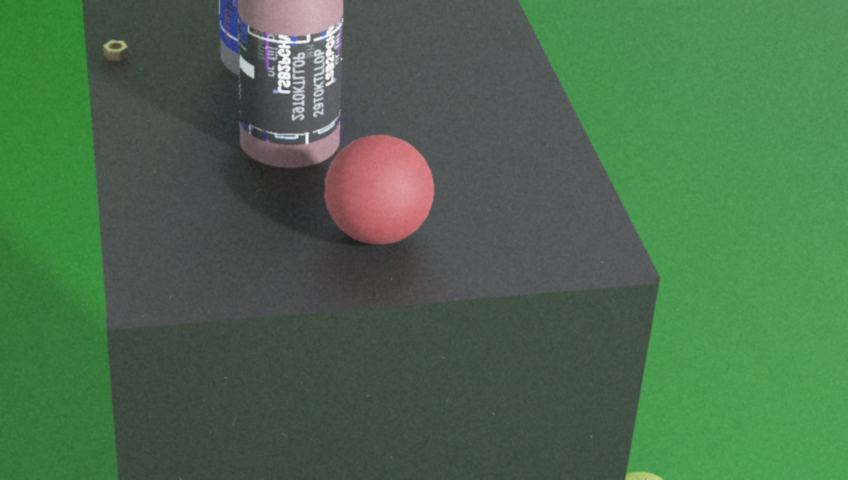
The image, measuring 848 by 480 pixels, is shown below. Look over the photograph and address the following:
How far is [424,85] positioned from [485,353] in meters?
0.21

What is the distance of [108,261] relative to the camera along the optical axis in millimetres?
842

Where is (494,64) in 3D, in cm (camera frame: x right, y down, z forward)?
(4.4, -10.9, 102.4)

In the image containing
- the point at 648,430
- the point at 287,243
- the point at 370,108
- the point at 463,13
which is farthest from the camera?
the point at 648,430

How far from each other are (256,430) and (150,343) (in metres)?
0.08

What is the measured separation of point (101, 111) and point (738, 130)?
60.79 inches

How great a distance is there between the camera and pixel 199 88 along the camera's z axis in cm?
98.2

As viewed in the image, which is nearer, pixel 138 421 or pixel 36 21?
pixel 138 421

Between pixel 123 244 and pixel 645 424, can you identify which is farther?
pixel 645 424

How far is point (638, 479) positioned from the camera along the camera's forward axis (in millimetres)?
1674

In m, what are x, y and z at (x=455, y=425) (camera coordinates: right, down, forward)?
(0.017, 0.099, 0.882)

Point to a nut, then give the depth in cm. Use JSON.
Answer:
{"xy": [115, 50], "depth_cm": 100.0}

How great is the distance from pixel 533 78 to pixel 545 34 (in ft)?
5.14

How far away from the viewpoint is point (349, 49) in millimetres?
1029

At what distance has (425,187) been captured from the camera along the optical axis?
2.761ft

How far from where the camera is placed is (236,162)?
92.1cm

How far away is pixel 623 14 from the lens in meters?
2.62

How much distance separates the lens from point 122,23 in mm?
1041
